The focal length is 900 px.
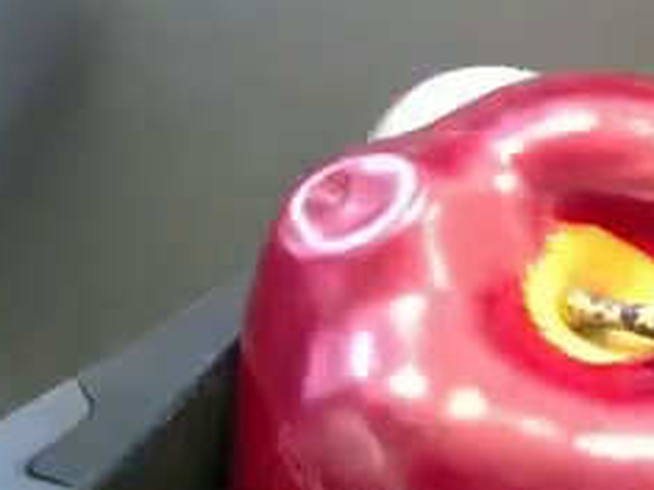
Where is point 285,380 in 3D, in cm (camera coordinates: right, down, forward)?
(-0.3, 1.1, 7.6)

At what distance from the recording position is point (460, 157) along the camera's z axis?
8.1 cm

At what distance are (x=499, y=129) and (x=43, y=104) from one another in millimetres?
262

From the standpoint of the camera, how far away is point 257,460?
7.7 cm

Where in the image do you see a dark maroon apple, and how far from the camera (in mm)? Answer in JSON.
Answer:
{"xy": [569, 416], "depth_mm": 66}

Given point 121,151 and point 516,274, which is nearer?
point 516,274

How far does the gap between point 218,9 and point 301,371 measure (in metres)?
0.260

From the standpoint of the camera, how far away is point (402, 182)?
8.0 centimetres

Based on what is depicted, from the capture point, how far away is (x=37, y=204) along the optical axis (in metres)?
0.311

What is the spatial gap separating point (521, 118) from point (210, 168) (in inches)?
8.95

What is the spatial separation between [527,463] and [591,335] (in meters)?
0.013

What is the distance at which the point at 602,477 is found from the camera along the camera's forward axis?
6.4cm

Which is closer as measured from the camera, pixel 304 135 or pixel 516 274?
pixel 516 274

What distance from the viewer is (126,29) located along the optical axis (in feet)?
1.051

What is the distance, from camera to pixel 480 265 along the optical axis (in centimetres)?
7.4

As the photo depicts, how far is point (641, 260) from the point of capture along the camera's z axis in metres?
0.076

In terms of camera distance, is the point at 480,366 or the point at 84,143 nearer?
the point at 480,366

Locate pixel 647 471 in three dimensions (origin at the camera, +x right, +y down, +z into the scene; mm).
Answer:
(23, 16, 64)
